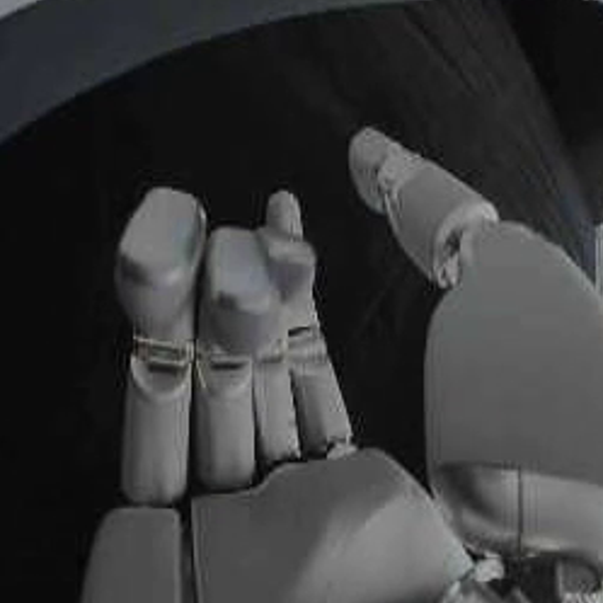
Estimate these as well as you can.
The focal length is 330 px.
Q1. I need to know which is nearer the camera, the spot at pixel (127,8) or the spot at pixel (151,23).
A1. spot at pixel (127,8)

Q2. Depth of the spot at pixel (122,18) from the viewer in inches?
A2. 7.4

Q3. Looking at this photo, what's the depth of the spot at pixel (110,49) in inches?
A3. 8.0

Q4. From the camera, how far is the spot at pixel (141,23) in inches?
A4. 8.1

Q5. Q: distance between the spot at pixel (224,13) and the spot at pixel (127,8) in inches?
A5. 4.3

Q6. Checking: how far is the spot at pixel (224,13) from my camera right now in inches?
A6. 10.4

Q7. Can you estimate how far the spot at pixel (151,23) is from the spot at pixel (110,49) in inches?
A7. 1.5

